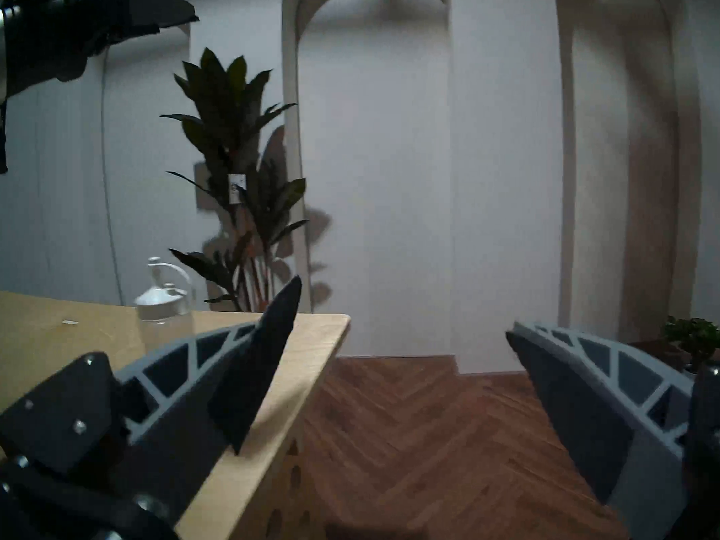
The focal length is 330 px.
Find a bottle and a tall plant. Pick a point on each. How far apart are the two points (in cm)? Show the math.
Bottle: at (162, 307), depth: about 27.0 cm
Tall plant: at (225, 131), depth: about 128.4 cm
Gap in the image plane: about 69.6 cm
Depth gap = 128.4 - 27.0 = 101.4 cm
Straight-line distance = sqrt(gap in the image plane^2 + depth gap^2) = sqrt(69.6^2 + 101.4^2) = 123.0 cm
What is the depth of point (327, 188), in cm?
174.3
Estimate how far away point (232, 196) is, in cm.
138.8
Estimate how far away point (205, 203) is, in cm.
156.4
